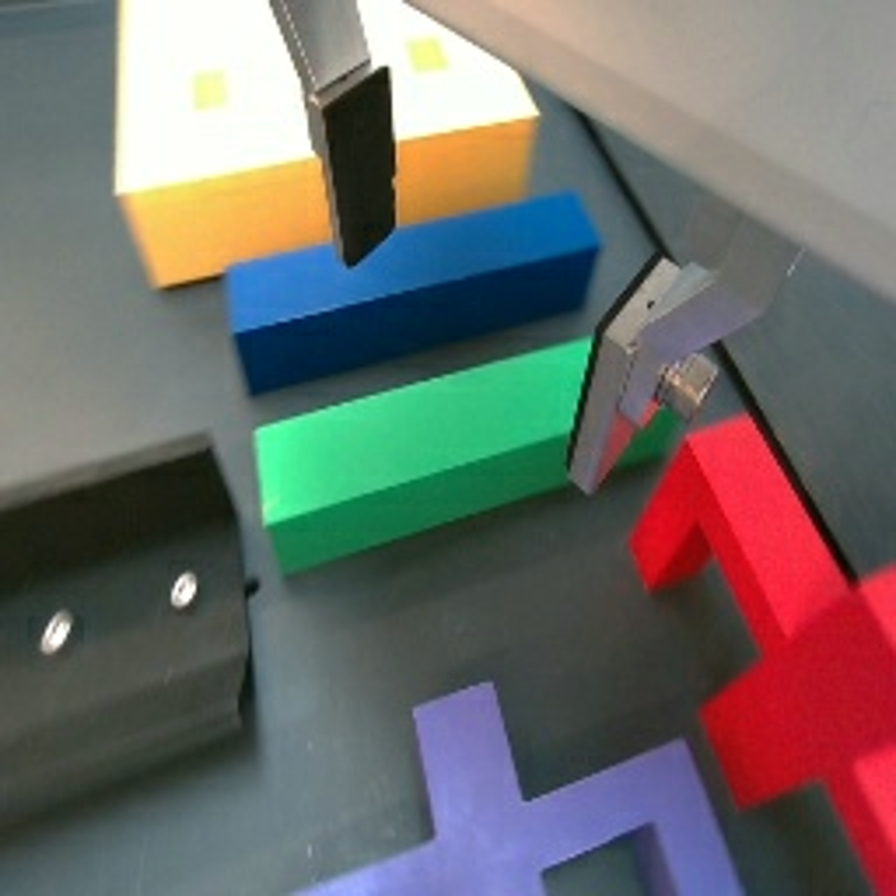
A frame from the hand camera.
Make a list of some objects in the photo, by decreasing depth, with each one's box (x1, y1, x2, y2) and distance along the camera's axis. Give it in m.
1. yellow box: [116, 0, 539, 287], 0.284 m
2. blue rectangular block: [224, 192, 598, 392], 0.265 m
3. green rectangular block: [256, 340, 676, 574], 0.233 m
4. purple plastic shape: [304, 686, 742, 896], 0.179 m
5. red plastic shape: [630, 416, 896, 892], 0.169 m

